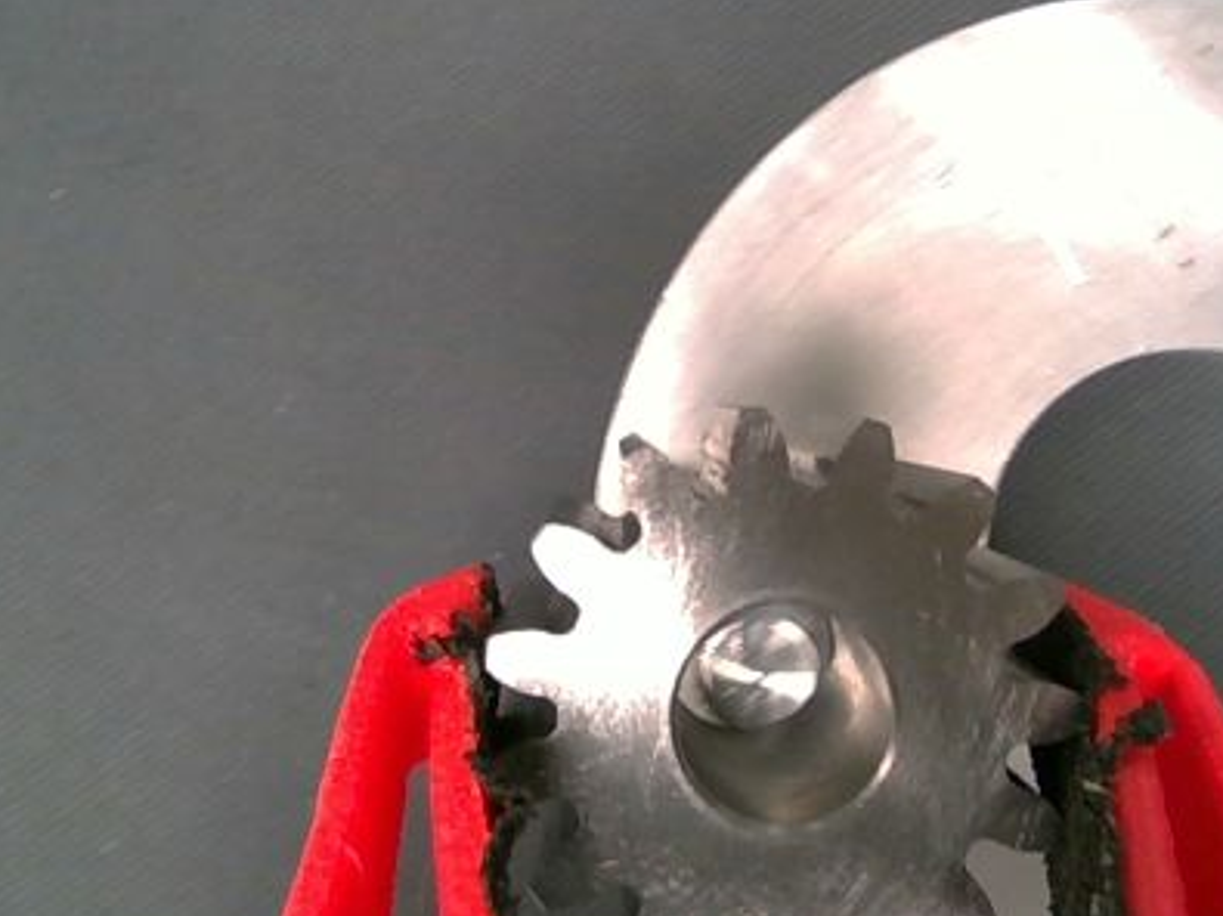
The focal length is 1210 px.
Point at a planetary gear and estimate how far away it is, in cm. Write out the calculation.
Location: (791, 731)
Opposite edges: (573, 804), (1058, 583)
Apparent span = sqrt((1058 - 573)**2 + (804 - 583)**2) = 533 px
Physical span ~ 3.6 cm
Depth = focal length * physical span / apparent span = 1210 * 3.6 / 533 = 8.2 cm
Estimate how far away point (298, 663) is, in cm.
13.3
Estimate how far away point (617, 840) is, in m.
0.078
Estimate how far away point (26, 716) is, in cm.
13.2
